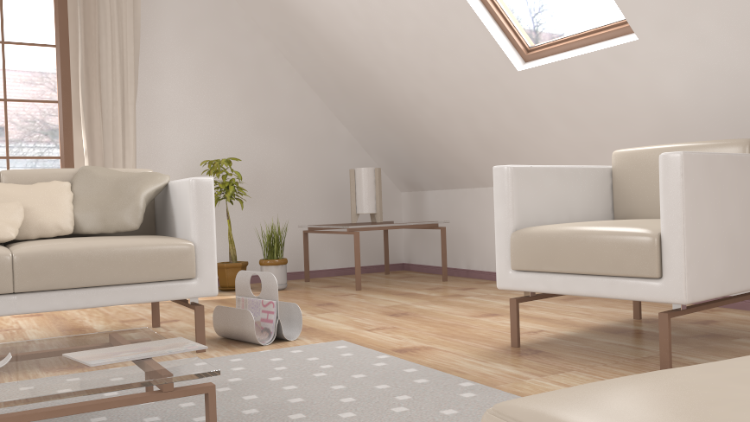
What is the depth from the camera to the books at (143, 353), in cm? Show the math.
Edges: (74, 360), (198, 342)
True span across the line of sight: about 29.4 cm
Apparent span = sqrt((198 - 74)^2 + (360 - 342)^2) = 125 px
Focal length: about 770 px
Depth = focal length * true span / apparent span = 770 * 29.4 / 125 = 181.1 cm
